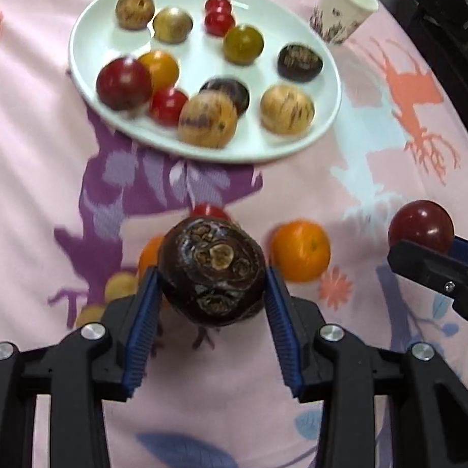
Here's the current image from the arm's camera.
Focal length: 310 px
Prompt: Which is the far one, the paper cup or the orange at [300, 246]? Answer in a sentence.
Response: Of the paper cup and the orange at [300, 246], the one sitting further away is the paper cup.

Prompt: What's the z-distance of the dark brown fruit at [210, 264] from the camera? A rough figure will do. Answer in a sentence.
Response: The distance between the lens and the dark brown fruit at [210, 264] is 11 centimeters.

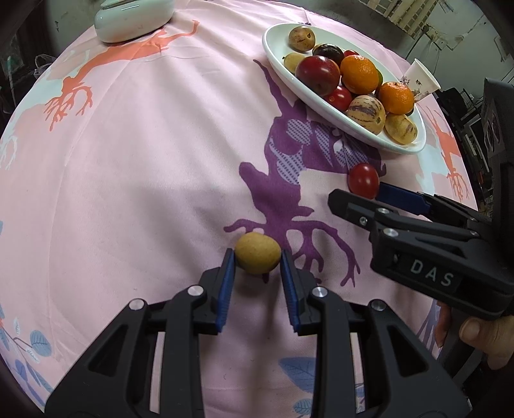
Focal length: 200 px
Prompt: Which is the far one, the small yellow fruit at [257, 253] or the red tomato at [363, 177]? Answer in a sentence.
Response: Of the small yellow fruit at [257, 253] and the red tomato at [363, 177], the one sitting further away is the red tomato.

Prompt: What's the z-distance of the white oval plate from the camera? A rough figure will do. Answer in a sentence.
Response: The distance between the lens and the white oval plate is 19 centimeters.

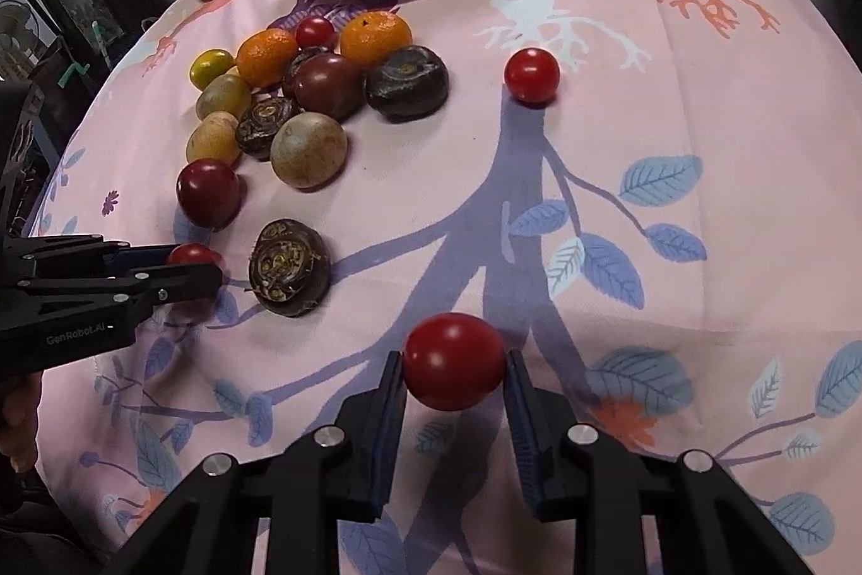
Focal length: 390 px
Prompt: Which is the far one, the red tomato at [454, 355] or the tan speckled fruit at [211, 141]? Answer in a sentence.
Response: Of the red tomato at [454, 355] and the tan speckled fruit at [211, 141], the one sitting further away is the tan speckled fruit.

